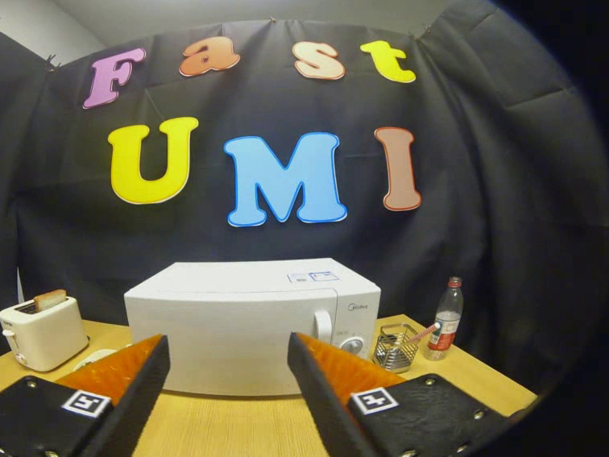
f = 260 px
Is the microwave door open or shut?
The microwave door is shut.
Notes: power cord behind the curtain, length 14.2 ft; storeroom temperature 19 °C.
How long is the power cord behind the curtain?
14.2 ft
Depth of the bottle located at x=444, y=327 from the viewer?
Roughly 46.7 cm
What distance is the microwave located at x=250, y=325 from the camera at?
Roughly 34.0 cm
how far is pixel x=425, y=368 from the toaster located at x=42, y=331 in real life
Roughly 81.3 cm
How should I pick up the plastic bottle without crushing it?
Grip it gently around the middle
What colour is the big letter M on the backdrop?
Light blue
